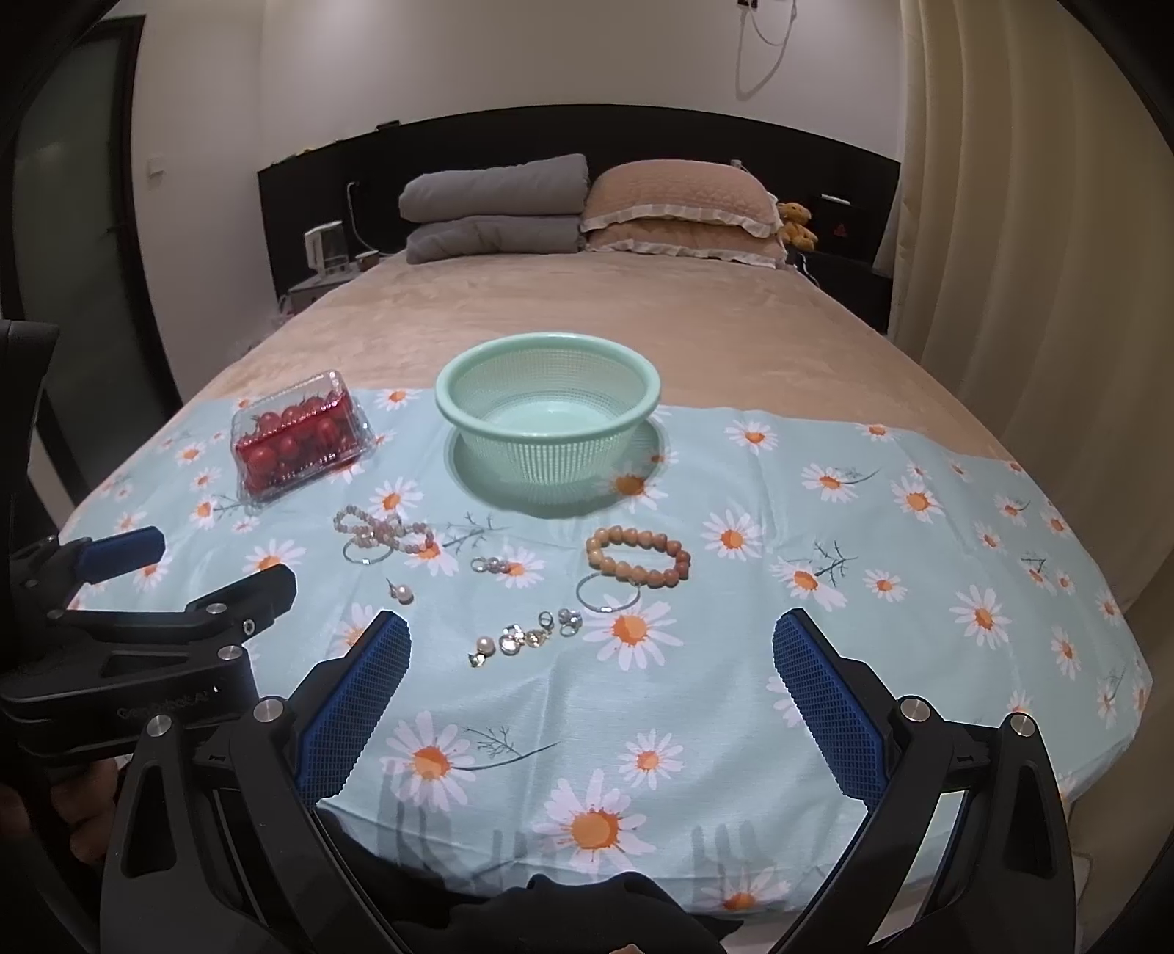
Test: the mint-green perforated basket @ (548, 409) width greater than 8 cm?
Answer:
Yes.
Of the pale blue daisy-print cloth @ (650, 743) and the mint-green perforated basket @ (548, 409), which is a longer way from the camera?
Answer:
The mint-green perforated basket.
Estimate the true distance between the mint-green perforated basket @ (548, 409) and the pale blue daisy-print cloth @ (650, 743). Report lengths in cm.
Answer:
~37.2 cm
